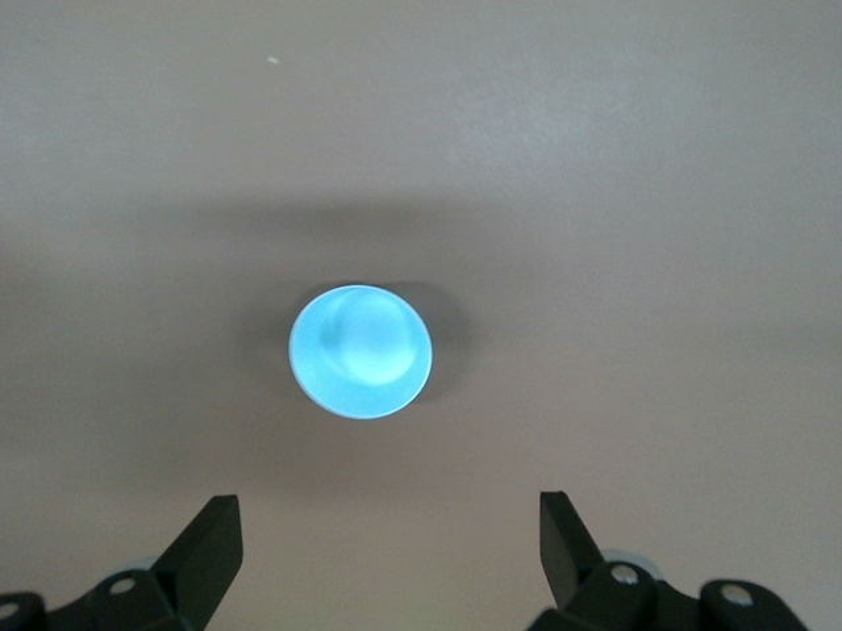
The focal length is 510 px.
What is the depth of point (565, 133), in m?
0.420
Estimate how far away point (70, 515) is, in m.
0.554
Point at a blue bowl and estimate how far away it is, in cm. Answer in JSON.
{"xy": [358, 350], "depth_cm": 47.4}
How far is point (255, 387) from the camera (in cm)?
50.0
